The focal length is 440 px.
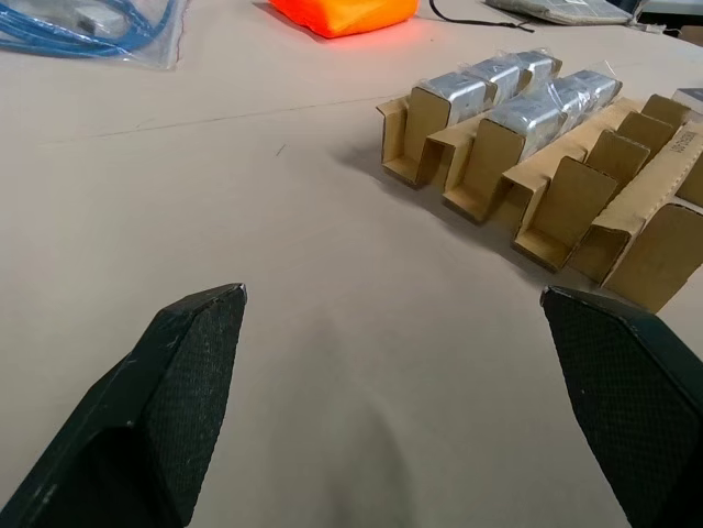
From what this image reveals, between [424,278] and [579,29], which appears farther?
[579,29]

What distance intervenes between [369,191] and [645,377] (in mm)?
182

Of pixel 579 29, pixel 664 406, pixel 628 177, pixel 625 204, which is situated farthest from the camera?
pixel 579 29

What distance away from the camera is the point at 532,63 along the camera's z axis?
0.953 feet

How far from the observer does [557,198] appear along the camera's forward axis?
20.2 centimetres

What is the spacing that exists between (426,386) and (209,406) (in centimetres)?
8.2

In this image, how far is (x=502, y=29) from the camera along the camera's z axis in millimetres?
551

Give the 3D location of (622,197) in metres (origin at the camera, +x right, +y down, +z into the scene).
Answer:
(0.118, -0.030, 0.187)

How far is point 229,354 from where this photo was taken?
90mm

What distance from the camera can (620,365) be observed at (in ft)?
0.23

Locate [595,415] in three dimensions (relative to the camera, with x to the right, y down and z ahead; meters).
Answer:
(0.044, 0.027, 0.078)

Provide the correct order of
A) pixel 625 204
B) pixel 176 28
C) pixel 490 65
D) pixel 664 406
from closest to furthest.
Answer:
pixel 664 406
pixel 625 204
pixel 490 65
pixel 176 28

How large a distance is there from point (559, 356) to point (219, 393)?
7.0 cm

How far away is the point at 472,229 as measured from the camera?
0.726 ft

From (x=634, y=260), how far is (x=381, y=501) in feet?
0.49

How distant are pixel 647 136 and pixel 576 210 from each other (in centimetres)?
9.9

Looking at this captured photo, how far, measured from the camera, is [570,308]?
88 mm

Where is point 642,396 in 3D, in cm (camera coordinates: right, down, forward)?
(4.5, 2.0, 6.6)

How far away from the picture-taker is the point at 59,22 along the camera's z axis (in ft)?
1.03

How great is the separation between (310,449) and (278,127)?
0.21 meters

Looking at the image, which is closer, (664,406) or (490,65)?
(664,406)

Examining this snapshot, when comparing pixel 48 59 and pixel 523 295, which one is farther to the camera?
pixel 48 59

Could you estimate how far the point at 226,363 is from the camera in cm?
8.9
